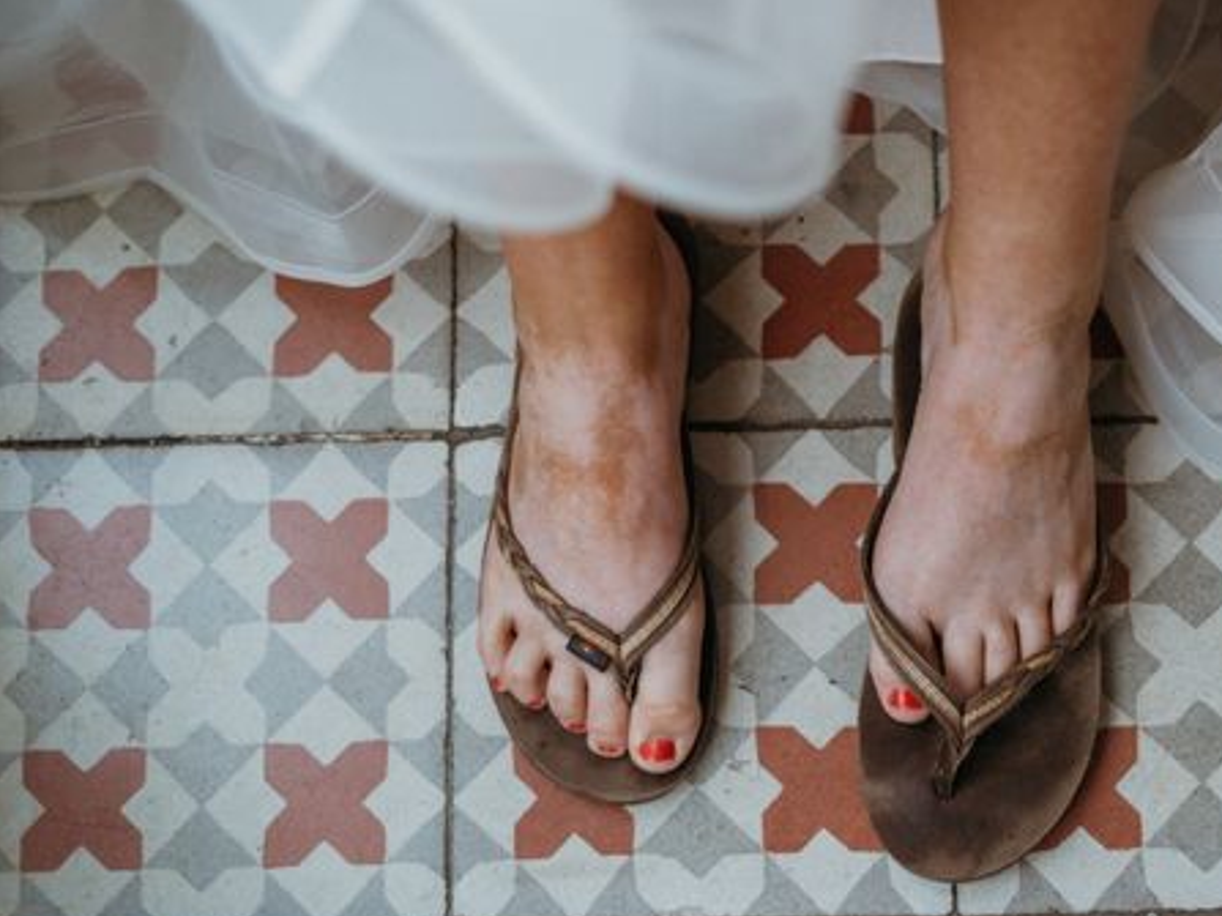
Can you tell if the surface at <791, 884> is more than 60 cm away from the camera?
Yep
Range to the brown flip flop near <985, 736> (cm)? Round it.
About 93 cm
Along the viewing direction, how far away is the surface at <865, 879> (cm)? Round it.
About 94 cm
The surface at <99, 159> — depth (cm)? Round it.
About 97 cm
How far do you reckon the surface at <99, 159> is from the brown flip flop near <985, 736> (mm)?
About 437 mm
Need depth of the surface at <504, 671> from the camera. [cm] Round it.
About 92 cm
